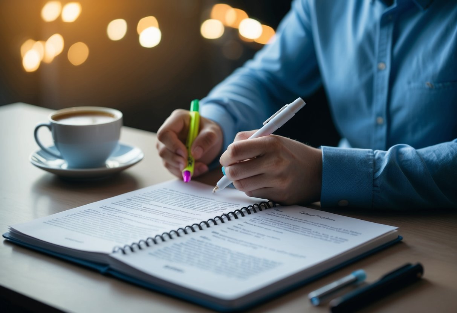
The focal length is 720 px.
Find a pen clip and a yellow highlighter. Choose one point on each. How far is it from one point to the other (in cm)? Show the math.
Pen clip: at (396, 271), depth ≈ 69.7 cm
Yellow highlighter: at (190, 140), depth ≈ 96.3 cm
Offset in the image plane ≈ 25.2 cm
Depth offset = 96.3 − 69.7 = 26.6 cm
Straight-line distance = √(offset in the image plane² + depth offset²) = √(25.2² + 26.6²) = 36.6 cm
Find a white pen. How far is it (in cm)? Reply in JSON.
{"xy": [269, 130], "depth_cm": 84.2}
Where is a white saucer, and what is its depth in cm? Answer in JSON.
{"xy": [109, 167], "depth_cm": 94.6}
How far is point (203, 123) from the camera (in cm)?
100.2
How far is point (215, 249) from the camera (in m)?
0.716
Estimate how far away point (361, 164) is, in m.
0.853
